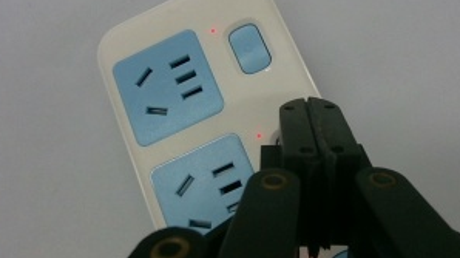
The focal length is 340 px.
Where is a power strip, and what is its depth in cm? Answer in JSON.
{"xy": [202, 68], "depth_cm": 12.1}
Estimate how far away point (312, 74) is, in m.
0.148
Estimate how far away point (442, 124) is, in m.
0.139
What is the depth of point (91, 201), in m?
0.147
